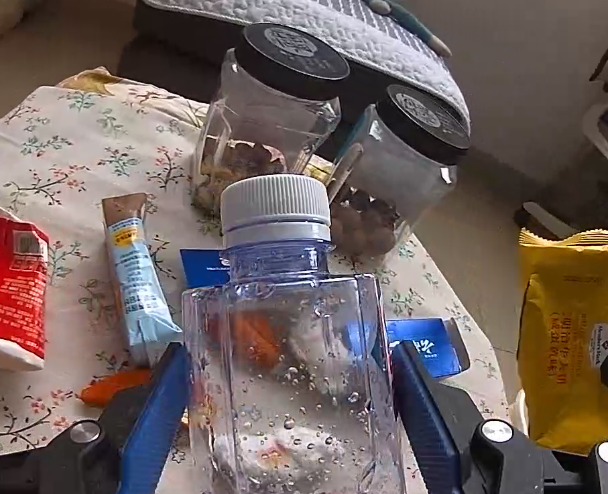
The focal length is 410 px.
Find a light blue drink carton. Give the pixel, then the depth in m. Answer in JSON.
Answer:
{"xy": [139, 282], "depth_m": 0.243}

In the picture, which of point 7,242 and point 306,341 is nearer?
point 306,341

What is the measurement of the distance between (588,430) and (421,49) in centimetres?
64.9

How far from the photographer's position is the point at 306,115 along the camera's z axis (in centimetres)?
30.8

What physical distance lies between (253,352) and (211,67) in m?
0.617

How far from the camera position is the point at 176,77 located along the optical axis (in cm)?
59.3

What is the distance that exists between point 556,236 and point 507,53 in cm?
64.5

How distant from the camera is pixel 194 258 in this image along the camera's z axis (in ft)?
1.030

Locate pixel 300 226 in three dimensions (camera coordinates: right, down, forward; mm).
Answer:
(-1, -5, 111)

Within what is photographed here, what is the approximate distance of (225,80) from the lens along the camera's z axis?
1.002ft

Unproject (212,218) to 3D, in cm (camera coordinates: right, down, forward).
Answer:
(-8.4, -2.7, 37.7)

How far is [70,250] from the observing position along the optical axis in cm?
29.1

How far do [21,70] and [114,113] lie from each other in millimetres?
687

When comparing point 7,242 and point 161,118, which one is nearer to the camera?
point 7,242

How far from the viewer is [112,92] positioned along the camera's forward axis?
0.417m

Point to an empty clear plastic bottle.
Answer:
(293, 409)

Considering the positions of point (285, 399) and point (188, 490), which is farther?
point (188, 490)

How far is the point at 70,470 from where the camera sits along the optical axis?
61 millimetres

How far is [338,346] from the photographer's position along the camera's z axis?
10.0 cm
